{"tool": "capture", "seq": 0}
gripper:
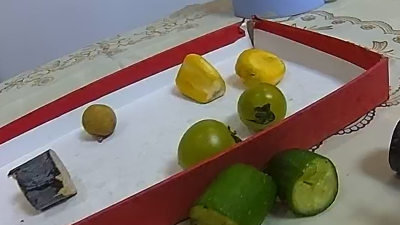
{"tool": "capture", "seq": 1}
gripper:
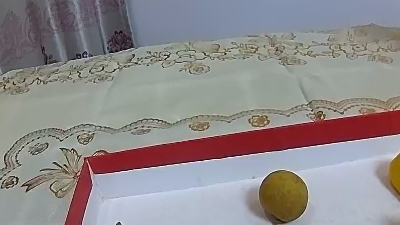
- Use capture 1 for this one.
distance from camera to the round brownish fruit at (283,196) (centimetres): 20.0
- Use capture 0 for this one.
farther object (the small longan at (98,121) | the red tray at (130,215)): small longan
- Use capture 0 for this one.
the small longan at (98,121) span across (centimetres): 3.0
